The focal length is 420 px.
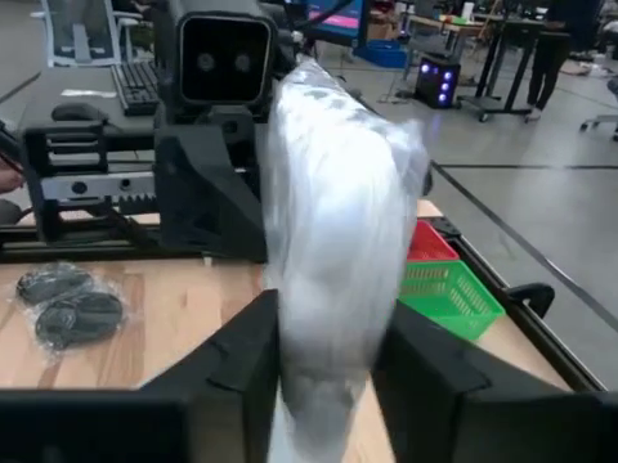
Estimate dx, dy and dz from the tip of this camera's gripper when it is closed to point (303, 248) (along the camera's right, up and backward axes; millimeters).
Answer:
(-5, 15, 26)

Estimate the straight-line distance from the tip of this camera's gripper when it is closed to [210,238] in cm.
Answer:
9.4

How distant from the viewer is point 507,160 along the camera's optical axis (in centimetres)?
381.3

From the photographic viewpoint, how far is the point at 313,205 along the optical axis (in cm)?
8.2

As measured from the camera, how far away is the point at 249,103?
8.89 inches

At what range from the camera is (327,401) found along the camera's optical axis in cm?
9.4

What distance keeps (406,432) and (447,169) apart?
142.83 inches

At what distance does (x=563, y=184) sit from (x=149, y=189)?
391.1cm

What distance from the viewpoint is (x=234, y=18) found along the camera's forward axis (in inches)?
7.72

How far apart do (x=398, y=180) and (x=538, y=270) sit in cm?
260.7

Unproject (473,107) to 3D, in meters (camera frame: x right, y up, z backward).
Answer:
(1.951, 1.484, -5.096)

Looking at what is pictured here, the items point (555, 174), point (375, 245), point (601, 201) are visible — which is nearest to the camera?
point (375, 245)

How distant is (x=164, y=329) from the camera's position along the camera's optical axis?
508 mm

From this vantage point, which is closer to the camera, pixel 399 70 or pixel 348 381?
pixel 348 381

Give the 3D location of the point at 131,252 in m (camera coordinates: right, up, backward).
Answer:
(-0.266, -0.032, -0.610)

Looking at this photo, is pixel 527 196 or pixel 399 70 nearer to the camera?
pixel 527 196

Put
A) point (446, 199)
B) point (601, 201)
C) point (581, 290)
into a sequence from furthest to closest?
point (601, 201) → point (446, 199) → point (581, 290)

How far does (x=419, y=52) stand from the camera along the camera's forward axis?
18.526 ft

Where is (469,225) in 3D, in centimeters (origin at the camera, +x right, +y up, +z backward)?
(101.1, 3.7, -270.9)

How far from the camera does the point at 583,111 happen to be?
529.2 cm

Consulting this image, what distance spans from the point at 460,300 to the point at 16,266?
632 mm

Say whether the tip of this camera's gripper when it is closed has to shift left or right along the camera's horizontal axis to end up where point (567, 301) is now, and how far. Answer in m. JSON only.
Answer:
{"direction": "right", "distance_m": 1.283}

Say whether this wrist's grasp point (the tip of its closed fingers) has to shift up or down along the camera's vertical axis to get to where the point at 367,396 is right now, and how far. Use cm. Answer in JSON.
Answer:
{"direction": "down", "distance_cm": 16.4}

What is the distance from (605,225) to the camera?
2919 mm

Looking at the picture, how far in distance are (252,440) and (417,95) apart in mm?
5824

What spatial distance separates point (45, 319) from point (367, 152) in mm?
532

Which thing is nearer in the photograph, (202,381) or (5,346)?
(202,381)
